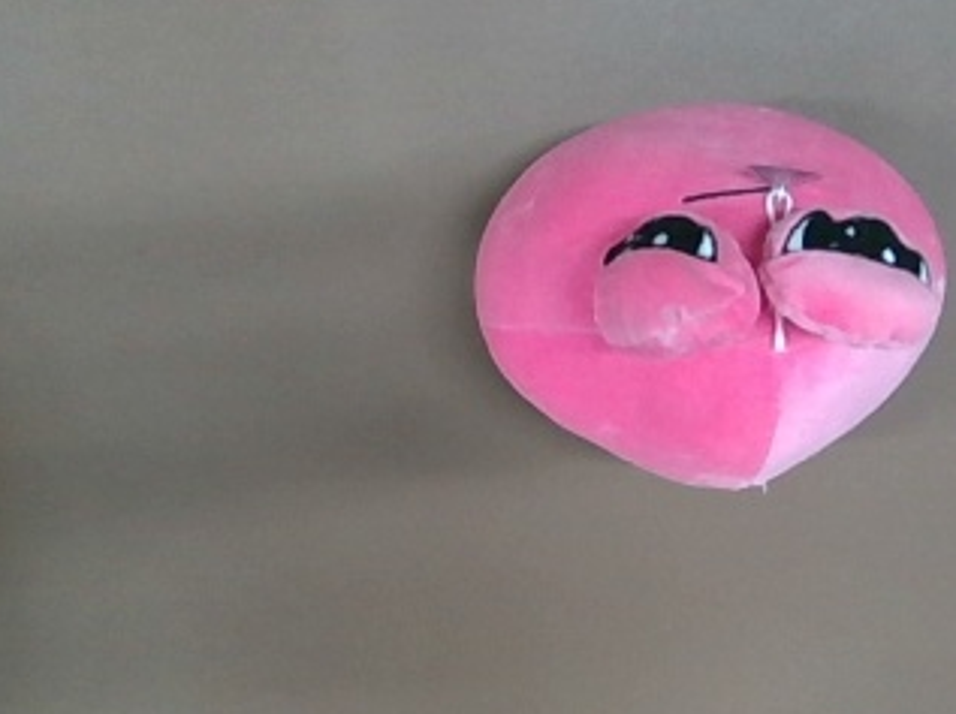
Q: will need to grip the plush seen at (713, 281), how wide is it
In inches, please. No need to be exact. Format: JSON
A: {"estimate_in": 7}
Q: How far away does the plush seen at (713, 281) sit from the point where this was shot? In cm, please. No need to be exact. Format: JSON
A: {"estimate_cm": 35}
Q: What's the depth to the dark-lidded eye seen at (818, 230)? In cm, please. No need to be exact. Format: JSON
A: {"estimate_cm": 38}
